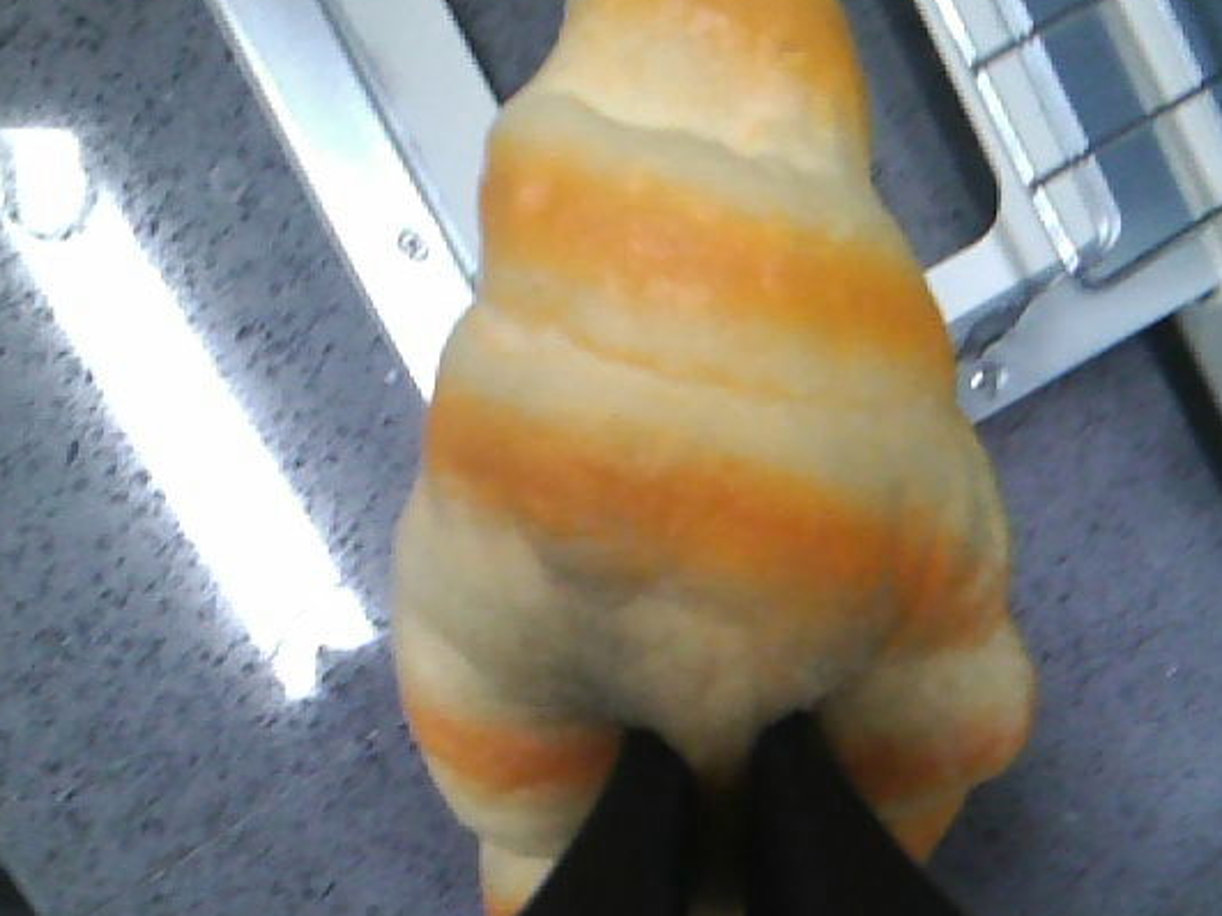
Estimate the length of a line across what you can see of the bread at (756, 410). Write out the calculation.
Physical size ~ 5.6 cm
Edge pixels: (423, 465), (955, 378)
Size in the image = sqrt((955 - 423)**2 + (465 - 378)**2) = 539 px
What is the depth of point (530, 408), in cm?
10.4
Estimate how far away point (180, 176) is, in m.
0.244
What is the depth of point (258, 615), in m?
0.245
